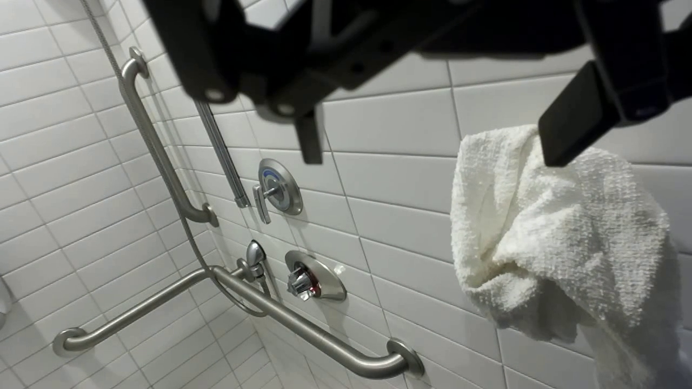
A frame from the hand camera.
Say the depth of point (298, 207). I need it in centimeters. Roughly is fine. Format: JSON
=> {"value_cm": 69}
